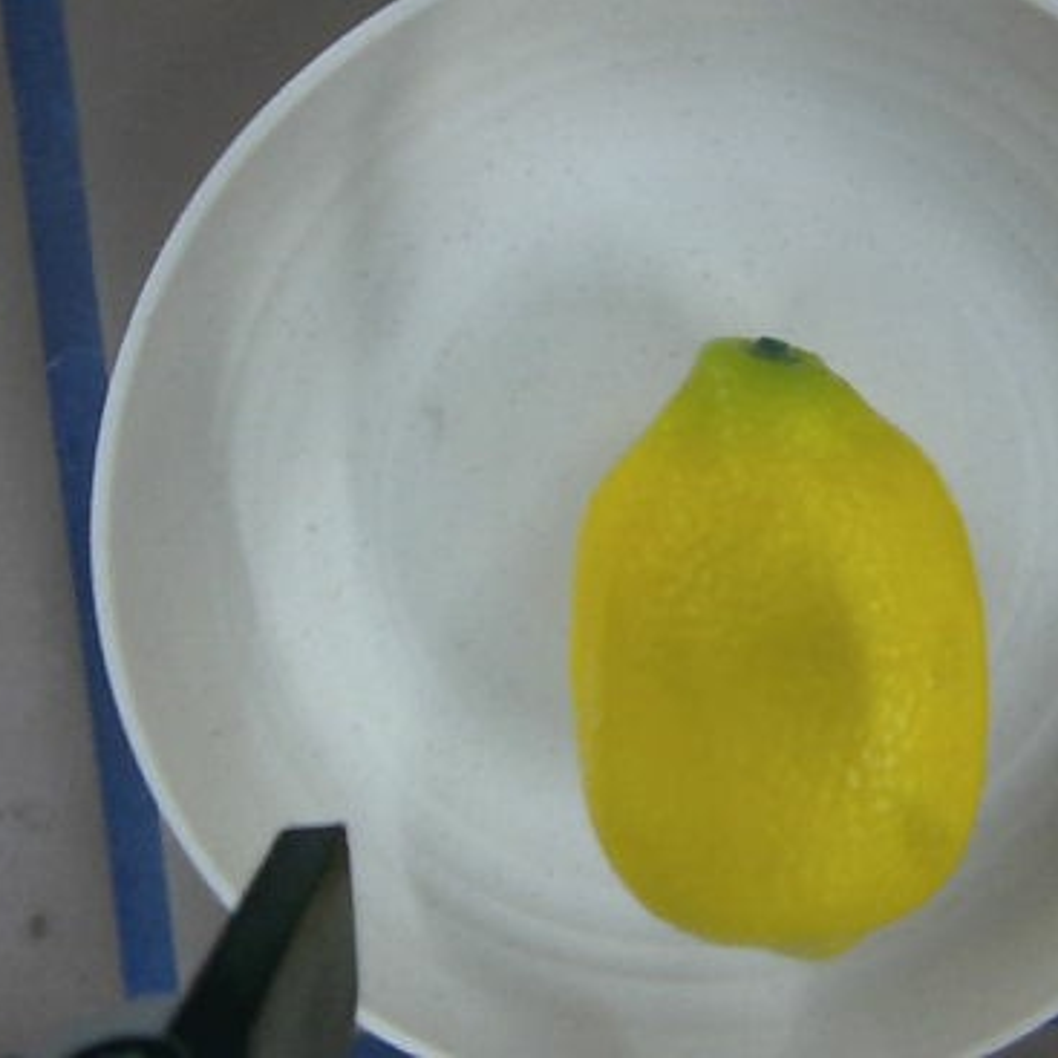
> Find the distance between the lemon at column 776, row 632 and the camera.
Approx. 17.5 centimeters
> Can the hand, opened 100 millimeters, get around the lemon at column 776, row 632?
Yes
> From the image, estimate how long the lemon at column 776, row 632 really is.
Approx. 8.4 centimeters
